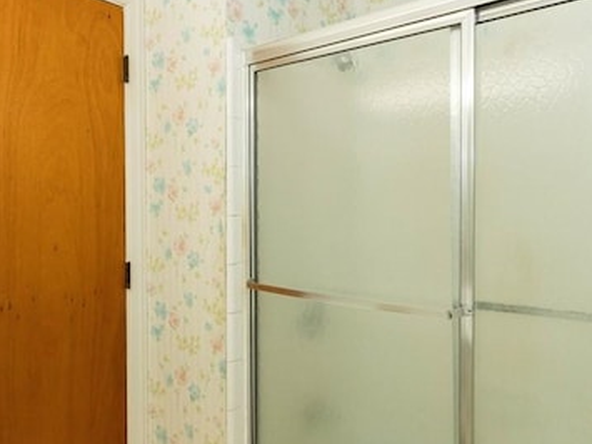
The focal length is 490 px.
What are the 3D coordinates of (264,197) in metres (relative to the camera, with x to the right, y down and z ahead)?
(-0.10, -0.08, 1.60)

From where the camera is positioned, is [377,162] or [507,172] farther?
[377,162]

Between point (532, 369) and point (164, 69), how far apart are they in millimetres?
1477

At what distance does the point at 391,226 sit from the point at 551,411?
58 centimetres

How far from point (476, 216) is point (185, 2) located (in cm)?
119

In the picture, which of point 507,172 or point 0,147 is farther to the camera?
point 0,147

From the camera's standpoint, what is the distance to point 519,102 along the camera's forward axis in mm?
1069

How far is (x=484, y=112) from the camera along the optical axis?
3.68 feet

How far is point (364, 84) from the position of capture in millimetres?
1354

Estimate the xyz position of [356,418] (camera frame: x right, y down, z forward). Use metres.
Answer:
(0.18, 0.57, 1.43)

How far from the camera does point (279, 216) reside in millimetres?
1571

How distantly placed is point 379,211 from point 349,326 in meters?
0.36

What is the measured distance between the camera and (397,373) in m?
1.32

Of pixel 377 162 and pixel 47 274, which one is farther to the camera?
pixel 47 274

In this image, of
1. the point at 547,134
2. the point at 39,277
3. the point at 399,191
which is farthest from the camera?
the point at 39,277

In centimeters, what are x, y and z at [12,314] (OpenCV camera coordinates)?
(-84, 27, 153)

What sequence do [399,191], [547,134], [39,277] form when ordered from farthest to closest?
1. [39,277]
2. [399,191]
3. [547,134]

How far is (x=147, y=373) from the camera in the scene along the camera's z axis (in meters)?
1.83

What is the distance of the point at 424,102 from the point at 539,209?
391 mm

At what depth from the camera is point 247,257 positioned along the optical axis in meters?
1.62

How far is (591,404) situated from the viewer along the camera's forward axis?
1.01 m

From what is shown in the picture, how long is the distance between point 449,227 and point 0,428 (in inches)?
55.9

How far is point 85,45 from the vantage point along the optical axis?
1.65m
